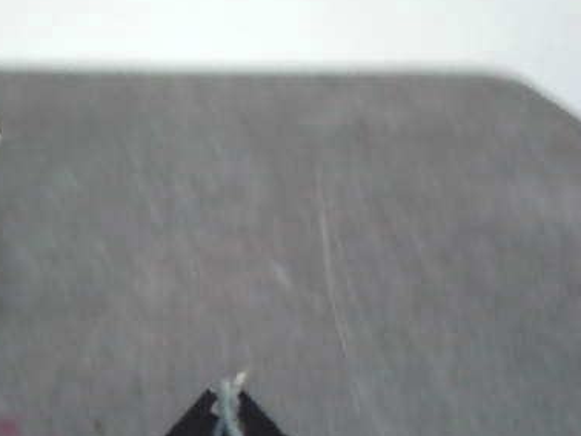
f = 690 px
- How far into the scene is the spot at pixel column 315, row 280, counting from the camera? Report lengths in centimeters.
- 39.6cm
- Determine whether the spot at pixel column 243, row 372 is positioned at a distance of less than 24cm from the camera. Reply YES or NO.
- NO
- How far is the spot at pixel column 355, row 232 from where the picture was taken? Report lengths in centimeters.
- 45.0cm
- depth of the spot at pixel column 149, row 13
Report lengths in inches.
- 28.0in
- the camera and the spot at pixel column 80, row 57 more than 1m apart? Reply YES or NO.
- NO
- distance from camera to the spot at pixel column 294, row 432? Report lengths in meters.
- 0.290m
